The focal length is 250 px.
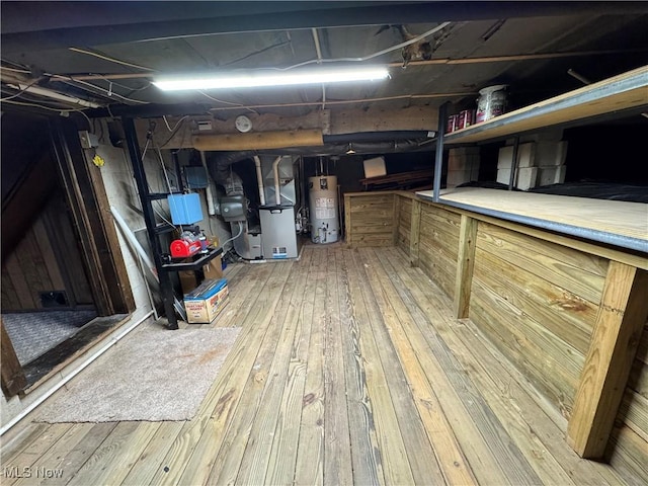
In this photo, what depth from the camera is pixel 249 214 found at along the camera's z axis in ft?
14.3

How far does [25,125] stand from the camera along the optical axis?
2.00 metres

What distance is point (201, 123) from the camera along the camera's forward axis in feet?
8.77

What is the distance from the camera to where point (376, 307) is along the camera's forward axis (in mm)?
2467

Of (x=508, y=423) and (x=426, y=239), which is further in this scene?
(x=426, y=239)

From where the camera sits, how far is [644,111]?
50.8 inches

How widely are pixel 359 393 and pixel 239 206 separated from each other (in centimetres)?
321

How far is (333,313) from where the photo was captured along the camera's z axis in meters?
2.39

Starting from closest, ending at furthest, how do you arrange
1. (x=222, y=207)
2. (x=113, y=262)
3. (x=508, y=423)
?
(x=508, y=423)
(x=113, y=262)
(x=222, y=207)

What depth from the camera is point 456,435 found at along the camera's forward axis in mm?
1216

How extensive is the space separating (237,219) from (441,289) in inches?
122

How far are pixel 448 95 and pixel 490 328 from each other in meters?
2.01

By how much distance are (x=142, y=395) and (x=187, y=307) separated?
85 cm

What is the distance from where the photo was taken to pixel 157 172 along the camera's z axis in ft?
9.11

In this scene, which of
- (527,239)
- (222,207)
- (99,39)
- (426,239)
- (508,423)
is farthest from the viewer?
(222,207)

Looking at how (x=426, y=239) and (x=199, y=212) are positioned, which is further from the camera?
(x=426, y=239)

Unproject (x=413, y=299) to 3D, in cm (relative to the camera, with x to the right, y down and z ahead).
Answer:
(95, 59, 260)

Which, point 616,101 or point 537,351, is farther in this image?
point 537,351

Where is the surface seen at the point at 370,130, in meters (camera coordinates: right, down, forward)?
(0.51, -1.25, 2.72)

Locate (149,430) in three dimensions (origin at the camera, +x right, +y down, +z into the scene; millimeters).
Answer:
(-936, 1007, 1317)

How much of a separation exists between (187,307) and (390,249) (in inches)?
128

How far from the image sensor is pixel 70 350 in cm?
178

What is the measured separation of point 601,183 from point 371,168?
126 inches
